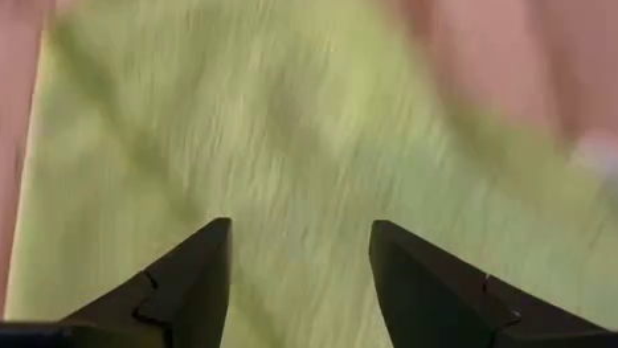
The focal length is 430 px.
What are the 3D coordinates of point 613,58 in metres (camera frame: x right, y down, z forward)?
(0.134, -0.051, 0.199)

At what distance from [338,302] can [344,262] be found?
0.60 inches

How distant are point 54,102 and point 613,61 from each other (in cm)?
24.5

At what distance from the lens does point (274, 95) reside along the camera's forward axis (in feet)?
0.60

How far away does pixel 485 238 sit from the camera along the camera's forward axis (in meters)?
0.18

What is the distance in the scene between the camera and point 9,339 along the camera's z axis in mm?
32

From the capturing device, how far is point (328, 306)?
0.544 feet

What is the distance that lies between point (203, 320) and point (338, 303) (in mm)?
102

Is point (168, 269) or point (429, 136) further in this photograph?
point (429, 136)

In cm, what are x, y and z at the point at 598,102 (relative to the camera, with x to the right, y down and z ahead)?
(12.4, -3.1, 19.4)

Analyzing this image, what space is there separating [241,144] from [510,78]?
0.394 ft

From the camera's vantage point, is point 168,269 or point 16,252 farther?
point 16,252

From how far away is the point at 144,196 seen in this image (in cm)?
16.9

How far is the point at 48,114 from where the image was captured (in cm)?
17.4

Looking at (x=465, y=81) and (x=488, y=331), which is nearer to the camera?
(x=488, y=331)

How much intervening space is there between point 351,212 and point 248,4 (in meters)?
0.10

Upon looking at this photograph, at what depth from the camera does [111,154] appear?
0.565ft

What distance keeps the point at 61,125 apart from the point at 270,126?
0.09 m

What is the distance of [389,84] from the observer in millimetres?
188

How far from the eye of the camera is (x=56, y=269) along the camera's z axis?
0.525ft

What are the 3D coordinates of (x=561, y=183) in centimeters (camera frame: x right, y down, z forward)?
(10.3, 0.4, 18.4)
